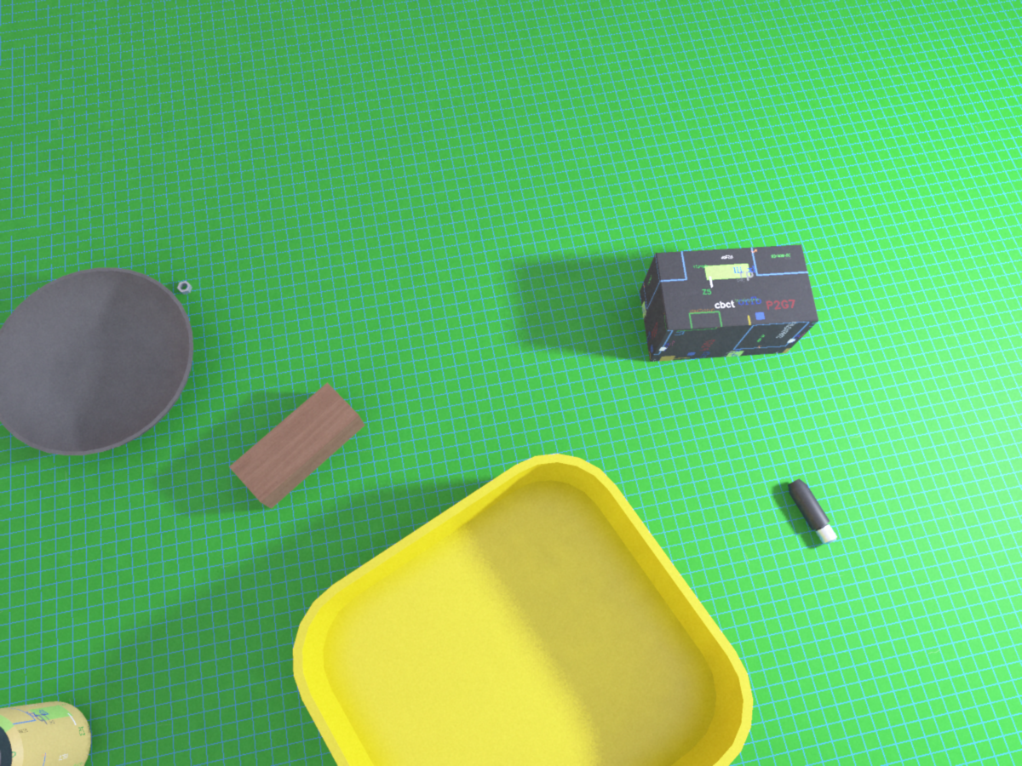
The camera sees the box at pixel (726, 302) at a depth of 58.4 cm.
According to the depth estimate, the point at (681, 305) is 58.2 cm from the camera.
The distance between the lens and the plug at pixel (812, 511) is 58.8 cm.
